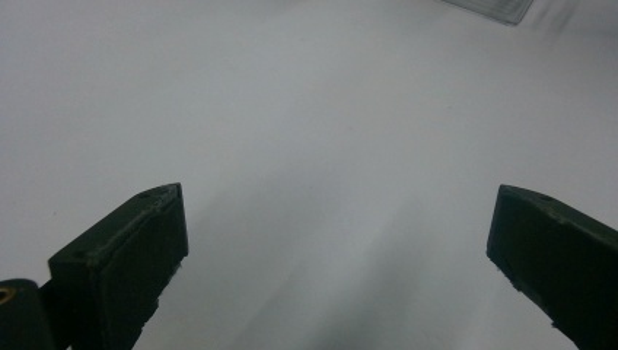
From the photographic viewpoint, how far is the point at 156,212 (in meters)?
0.074

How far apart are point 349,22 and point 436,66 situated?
89 mm

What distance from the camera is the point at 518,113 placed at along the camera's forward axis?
220 millimetres

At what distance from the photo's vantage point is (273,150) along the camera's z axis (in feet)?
0.622

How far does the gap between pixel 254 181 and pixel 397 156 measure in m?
0.086

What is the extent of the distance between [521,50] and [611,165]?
0.407 feet

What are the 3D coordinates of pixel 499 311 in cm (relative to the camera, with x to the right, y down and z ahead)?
(8.6, 6.1, 14.1)

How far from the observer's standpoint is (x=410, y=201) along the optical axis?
0.173 metres

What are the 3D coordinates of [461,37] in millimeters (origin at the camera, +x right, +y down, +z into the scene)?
(133, -121, 276)

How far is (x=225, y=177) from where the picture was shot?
0.177m

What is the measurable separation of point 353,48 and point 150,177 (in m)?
0.182

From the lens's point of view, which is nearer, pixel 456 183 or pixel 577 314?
pixel 577 314

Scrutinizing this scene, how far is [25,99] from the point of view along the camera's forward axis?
20.5 centimetres

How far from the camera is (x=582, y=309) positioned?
0.218ft

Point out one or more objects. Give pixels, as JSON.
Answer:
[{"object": "clear tray", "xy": [490, 10]}]

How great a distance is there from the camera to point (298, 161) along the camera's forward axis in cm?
18.6

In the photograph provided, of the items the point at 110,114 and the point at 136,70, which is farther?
the point at 136,70
